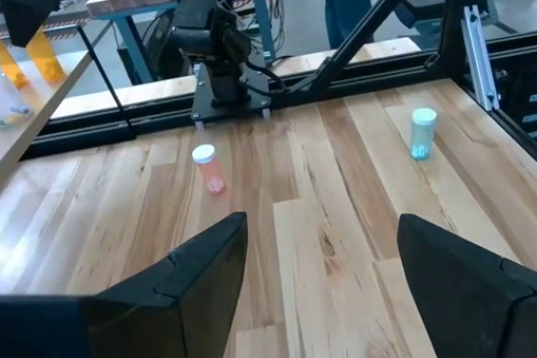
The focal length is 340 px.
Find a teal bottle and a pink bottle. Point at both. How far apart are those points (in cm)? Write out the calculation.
Teal bottle: at (422, 133), depth ≈ 39.8 cm
Pink bottle: at (207, 168), depth ≈ 39.4 cm
Gap in the image plane ≈ 25.3 cm
Depth gap = 39.8 - 39.4 = 0.4 cm
Distance = sqrt(gap in the image plane^2 + depth gap^2) = sqrt(25.3^2 + 0.4^2) = 25.3 cm
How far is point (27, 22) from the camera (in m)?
0.315
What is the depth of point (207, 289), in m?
0.068
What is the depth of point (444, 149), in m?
0.430
